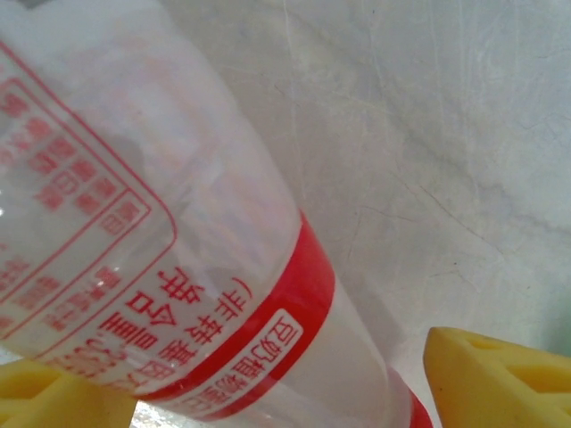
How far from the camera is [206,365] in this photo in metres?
0.061

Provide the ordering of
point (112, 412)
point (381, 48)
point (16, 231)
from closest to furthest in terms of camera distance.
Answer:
point (16, 231) < point (112, 412) < point (381, 48)

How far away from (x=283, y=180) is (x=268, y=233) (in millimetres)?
31

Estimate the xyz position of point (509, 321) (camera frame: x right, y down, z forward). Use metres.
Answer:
(0.083, 0.038, 0.125)

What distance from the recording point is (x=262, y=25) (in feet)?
0.299

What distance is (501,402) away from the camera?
0.062m

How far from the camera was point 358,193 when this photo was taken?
0.340 feet

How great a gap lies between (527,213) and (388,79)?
70mm

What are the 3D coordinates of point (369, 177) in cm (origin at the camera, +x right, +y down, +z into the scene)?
(2.7, -1.1, 10.4)

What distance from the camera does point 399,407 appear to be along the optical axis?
0.098 metres

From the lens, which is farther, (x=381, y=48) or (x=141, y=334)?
(x=381, y=48)

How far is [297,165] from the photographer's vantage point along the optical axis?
3.85 inches

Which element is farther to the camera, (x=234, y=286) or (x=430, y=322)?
(x=430, y=322)

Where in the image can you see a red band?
(305, 278)

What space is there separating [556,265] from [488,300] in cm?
3.2

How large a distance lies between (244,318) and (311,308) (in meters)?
0.015

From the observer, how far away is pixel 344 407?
3.37 inches

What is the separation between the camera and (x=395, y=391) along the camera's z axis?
0.099 meters
